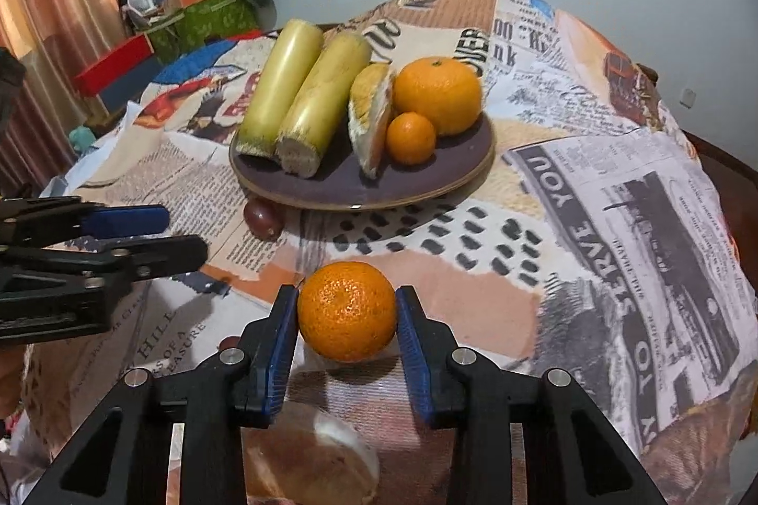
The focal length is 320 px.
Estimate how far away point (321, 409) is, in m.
0.120
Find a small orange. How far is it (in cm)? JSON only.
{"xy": [346, 301], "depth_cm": 10.7}
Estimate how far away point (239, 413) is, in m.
0.064
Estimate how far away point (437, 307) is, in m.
0.143
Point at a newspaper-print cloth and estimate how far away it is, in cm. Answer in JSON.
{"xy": [589, 256], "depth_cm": 14.2}
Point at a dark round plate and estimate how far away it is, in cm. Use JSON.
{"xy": [340, 185], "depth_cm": 20.3}
